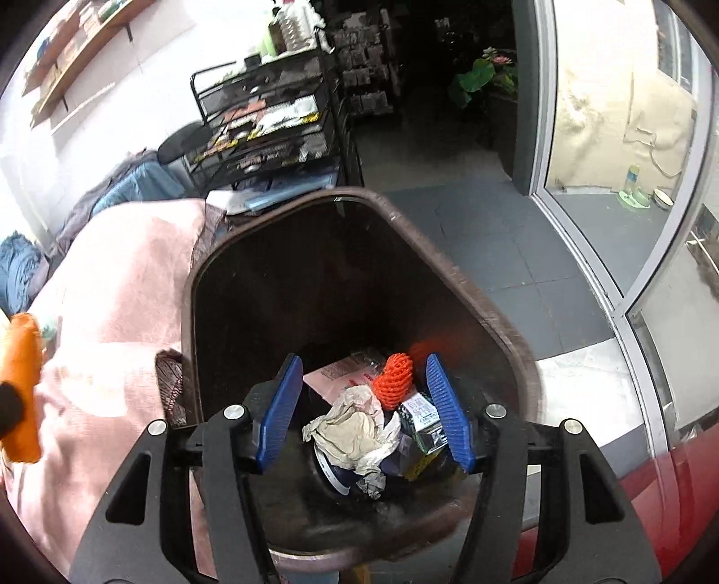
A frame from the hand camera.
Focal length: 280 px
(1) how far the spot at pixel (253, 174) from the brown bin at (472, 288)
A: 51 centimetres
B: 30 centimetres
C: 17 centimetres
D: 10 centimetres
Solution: A
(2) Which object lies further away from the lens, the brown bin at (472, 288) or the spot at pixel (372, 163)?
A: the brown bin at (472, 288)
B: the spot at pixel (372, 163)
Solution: B
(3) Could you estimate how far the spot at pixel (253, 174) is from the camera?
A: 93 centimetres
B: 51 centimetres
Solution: B
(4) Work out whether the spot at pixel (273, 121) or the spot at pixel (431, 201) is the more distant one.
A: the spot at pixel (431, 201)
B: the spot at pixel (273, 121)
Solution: A
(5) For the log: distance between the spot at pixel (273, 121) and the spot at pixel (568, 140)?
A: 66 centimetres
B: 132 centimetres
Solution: B
